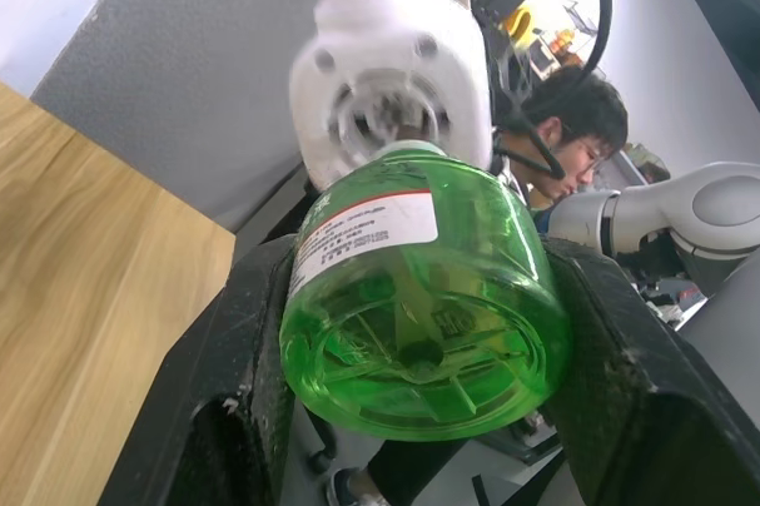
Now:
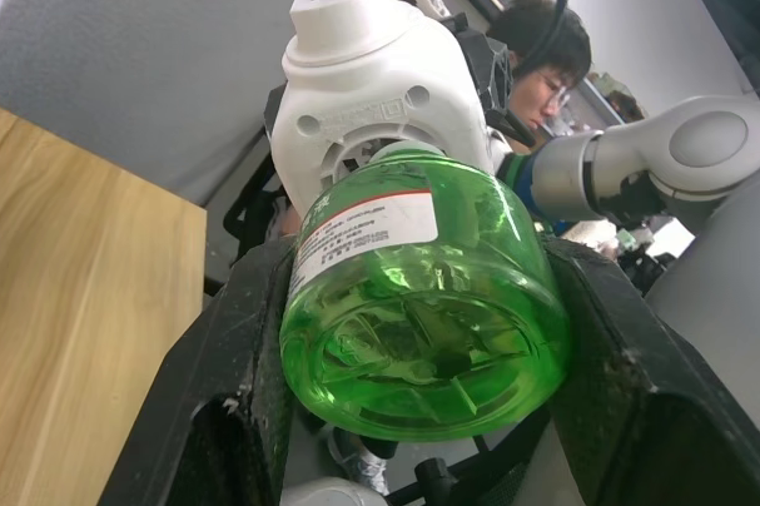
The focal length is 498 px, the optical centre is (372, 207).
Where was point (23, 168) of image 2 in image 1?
[74, 177]
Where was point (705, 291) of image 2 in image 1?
[721, 348]
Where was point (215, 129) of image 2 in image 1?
[252, 162]
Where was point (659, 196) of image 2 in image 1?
[678, 255]
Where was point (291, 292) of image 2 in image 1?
on the gripper
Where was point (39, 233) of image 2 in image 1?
[81, 237]
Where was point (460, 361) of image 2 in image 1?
on the gripper
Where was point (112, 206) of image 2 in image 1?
[149, 220]
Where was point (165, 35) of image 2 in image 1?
[217, 70]
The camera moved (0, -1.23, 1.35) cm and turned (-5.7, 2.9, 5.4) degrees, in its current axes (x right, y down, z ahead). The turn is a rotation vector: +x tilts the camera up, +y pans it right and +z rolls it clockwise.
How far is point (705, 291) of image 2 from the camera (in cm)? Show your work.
Same point in image 1: (721, 348)
Lens distortion: small
Corrected for the turn = (721, 348) rotated by (5.7, -2.9, -5.4) degrees = (687, 262)
Disparity in y = 262 - 291 = -29 px
Pixels from centre = 262 - 207 = 55 px
Depth = (focal length * move down - pixels from centre * move ahead) / disparity = (498 * (-1.23) - 55 * 1.35) / (-29) = (-612.54 - 74.25) / (-29) = -686.79 / (-29) = 23.7 cm
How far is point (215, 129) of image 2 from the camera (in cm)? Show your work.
Same point in image 1: (252, 162)
Lens distortion: small
Corrected for the turn = (252, 162) rotated by (5.7, -2.9, -5.4) degrees = (217, 124)
Disparity in y = 124 - 129 = -5 px, too small to triangulate
Estimated depth ~ 88.4 cm
